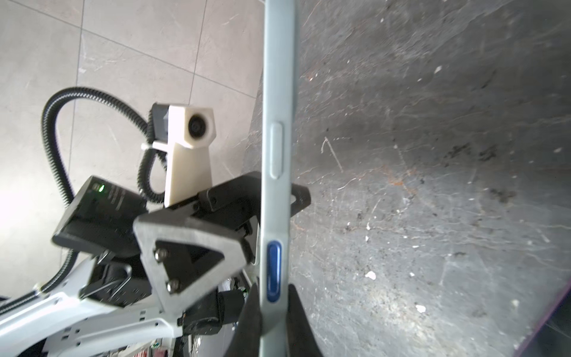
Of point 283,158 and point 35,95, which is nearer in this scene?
point 283,158

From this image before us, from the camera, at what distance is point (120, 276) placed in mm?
219

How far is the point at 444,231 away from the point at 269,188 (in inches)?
7.77

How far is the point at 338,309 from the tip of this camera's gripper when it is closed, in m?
0.220

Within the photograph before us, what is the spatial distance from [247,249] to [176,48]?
64.2 centimetres

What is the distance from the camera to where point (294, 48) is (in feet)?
0.203

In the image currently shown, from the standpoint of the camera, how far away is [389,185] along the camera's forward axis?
22.6 centimetres

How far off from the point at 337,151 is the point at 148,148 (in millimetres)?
240

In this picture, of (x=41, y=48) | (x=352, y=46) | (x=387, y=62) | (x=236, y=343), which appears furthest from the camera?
(x=41, y=48)

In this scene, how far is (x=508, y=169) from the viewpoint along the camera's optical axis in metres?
0.152

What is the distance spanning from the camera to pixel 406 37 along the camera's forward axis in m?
0.233

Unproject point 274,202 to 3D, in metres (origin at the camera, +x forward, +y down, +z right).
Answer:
(0.066, 0.007, 0.000)

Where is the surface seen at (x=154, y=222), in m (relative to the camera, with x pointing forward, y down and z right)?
(0.126, 0.026, -0.075)

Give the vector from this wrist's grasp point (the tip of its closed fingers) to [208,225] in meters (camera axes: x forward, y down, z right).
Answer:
(0.027, -0.024, -0.038)

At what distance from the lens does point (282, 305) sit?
7.0cm

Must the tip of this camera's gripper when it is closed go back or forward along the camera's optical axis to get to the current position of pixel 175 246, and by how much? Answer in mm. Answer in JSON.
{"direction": "forward", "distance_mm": 40}

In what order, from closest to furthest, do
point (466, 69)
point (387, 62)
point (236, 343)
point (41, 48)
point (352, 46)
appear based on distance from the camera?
1. point (236, 343)
2. point (466, 69)
3. point (387, 62)
4. point (352, 46)
5. point (41, 48)

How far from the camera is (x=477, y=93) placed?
17.3cm

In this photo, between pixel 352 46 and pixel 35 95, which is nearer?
pixel 352 46

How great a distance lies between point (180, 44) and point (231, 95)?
0.183 meters

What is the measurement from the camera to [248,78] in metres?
0.665

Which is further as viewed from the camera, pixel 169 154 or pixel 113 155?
pixel 113 155

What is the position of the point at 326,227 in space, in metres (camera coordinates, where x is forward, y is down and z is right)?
(0.298, 0.068, 0.080)

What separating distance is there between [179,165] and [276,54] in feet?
0.425

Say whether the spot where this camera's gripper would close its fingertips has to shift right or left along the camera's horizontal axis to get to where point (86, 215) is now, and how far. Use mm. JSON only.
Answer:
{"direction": "left", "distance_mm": 161}

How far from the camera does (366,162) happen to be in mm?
256
